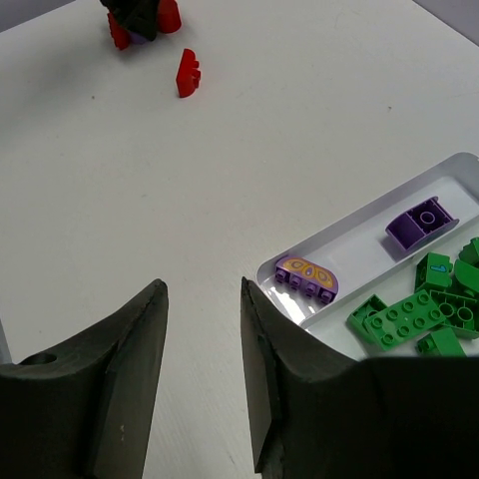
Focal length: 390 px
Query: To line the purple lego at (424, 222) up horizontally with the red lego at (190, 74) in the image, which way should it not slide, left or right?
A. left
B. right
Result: B. right
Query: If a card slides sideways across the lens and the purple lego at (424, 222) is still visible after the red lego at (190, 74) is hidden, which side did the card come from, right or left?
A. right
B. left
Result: B. left
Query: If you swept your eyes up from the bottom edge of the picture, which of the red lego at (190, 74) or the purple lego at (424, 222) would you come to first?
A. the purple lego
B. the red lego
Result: A. the purple lego
